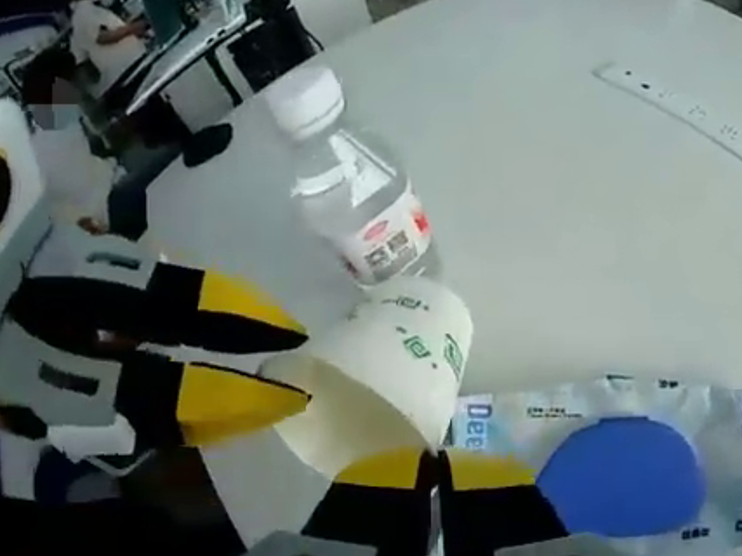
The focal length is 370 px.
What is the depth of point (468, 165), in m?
0.343
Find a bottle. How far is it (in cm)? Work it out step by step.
Pixel: (355, 198)
Edge pixels: (304, 217), (390, 155)
Size in pixels = sqrt((390 - 304)**2 + (217 - 155)**2) = 106 px
Physical size ~ 5.2 cm
Distance from the camera = focal length * physical size / size in pixels = 370 * 5.2 / 106 = 18.2 cm
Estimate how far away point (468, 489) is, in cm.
8.5
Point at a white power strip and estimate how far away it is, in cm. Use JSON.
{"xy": [633, 82], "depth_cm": 36.5}
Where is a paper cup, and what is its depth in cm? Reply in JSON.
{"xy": [383, 372], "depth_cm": 12.0}
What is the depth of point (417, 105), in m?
0.414
